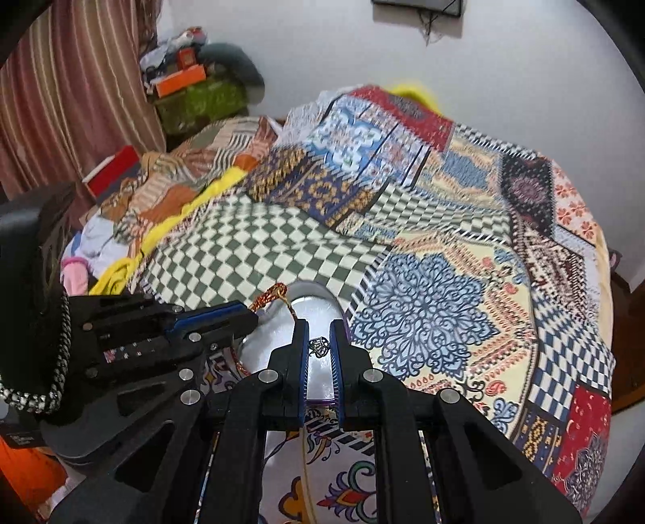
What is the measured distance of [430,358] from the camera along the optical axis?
175 mm

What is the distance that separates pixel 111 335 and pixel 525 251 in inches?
16.59

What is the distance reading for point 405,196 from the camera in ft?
1.196

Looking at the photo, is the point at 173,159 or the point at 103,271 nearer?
the point at 103,271

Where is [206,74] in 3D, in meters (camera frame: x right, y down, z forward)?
(-0.592, -1.052, 0.968)

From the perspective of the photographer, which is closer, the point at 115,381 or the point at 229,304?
the point at 115,381

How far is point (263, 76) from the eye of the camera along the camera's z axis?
117.8 cm

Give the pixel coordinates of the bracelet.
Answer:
(270,296)

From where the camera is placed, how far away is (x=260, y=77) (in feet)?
3.837

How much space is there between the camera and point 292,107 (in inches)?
51.16

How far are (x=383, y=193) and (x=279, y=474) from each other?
1.225 feet

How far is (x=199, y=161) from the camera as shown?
78.2 cm

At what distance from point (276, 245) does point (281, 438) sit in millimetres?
191

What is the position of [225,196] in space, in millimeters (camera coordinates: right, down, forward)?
(-150, -120, 395)

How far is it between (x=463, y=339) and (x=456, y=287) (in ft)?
0.173

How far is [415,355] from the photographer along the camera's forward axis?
18.1cm

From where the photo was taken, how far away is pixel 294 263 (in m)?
0.248

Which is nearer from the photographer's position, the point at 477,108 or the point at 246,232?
the point at 246,232
